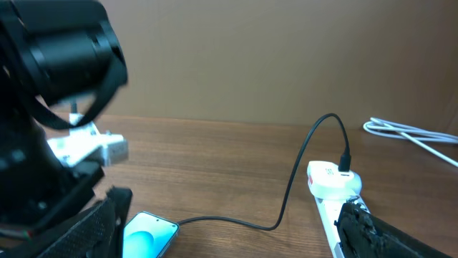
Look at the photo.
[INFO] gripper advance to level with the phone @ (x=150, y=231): 13.8 centimeters
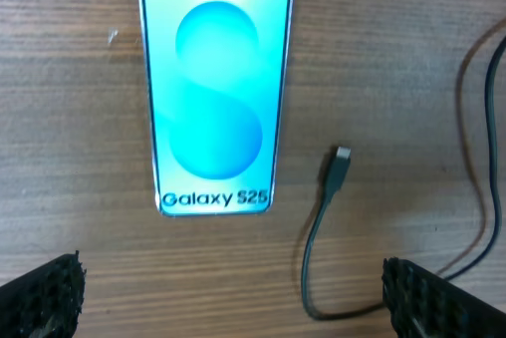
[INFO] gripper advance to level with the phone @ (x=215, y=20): 9.6 centimeters
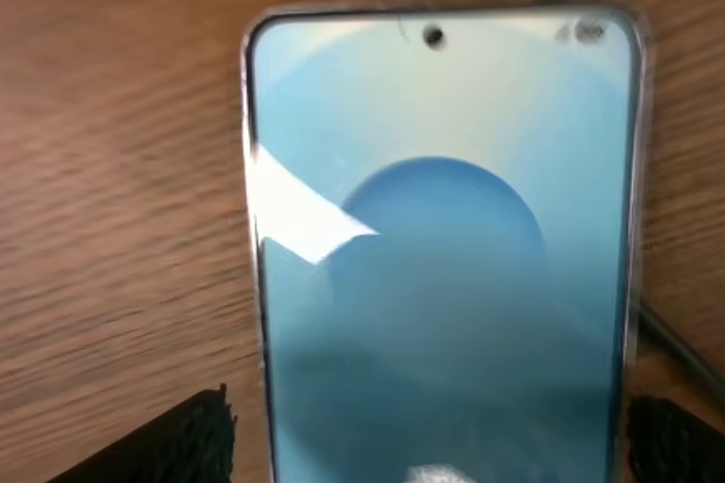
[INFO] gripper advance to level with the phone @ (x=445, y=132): 1.9 centimeters
